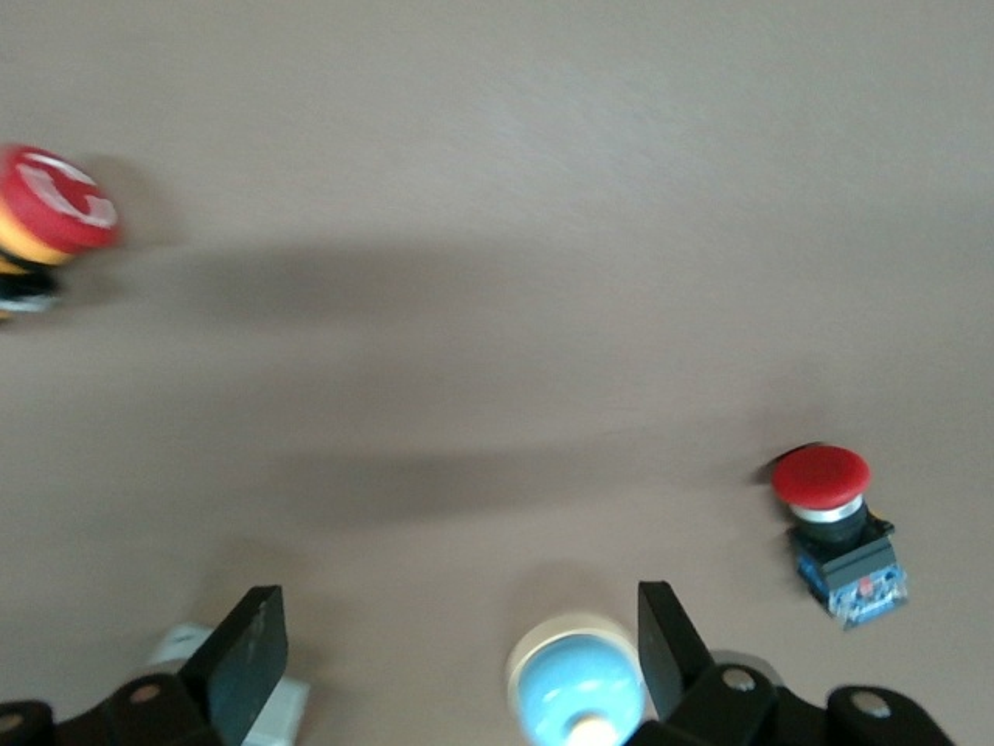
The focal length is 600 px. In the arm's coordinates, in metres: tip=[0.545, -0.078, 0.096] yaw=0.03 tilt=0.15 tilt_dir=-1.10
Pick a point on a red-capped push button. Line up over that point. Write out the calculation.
Red-capped push button: at (50, 195)
Going straight down, the gripper lands at: (457, 455)
Error right in the picture ≈ -0.130 m
Error up in the picture ≈ 0.109 m
Picture right, in the arm's axes = (cos(yaw), sin(yaw)) = (cos(0.03), sin(0.03)) = (1.000, 0.030)
Picture up, in the arm's axes = (-sin(yaw), cos(yaw)) = (-0.030, 1.000)
Move = error right × picture right + error up × picture up = -0.130 × (1.000, 0.030) + 0.109 × (-0.030, 1.000) = (-0.133, 0.105) m
Goal = tip + move = (0.545, -0.078) + (-0.133, 0.105) = (0.412, 0.027) m
Distance to move = √((-0.133)² + 0.105²) = 0.169 m
Lined up before moving (within 0.02 m)? 0.169 ≥ 0.02, so no
